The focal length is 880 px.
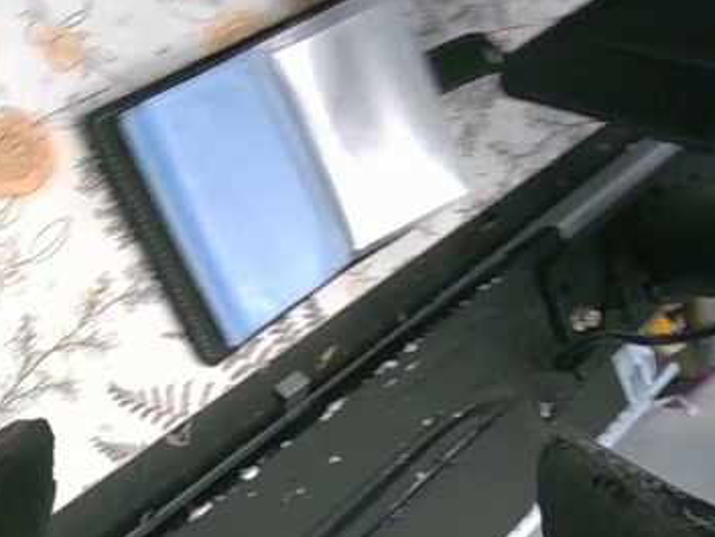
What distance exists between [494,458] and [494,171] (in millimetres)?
143

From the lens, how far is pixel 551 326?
0.47m

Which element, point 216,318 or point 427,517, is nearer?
point 216,318

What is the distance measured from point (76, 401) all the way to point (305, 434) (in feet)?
0.34

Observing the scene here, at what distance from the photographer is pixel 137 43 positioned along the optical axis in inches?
12.75

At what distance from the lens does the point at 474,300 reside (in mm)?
434

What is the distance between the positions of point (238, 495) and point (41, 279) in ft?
0.38

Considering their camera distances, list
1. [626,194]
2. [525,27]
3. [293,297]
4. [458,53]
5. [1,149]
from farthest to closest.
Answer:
[626,194], [525,27], [458,53], [293,297], [1,149]

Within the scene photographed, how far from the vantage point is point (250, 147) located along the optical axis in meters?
0.34

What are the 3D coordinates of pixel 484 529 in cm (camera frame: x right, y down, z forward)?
(6.2, 12.9, 42.9)

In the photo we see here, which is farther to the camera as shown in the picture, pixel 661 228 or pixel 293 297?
pixel 661 228

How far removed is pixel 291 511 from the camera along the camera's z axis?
36.0cm

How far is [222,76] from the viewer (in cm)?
33.5

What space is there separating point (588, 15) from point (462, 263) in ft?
0.55

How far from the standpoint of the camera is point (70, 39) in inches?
12.08

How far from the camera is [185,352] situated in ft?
1.09

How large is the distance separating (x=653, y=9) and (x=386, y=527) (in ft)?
0.78

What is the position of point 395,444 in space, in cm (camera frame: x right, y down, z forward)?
(1.7, 8.1, 39.9)

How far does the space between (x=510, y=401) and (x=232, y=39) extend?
22.4 cm

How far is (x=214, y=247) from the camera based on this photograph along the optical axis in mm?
331

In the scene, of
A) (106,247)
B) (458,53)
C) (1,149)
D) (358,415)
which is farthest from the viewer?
(458,53)

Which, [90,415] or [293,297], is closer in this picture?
[90,415]

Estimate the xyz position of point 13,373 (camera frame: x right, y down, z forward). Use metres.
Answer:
(-0.118, 0.036, 0.289)
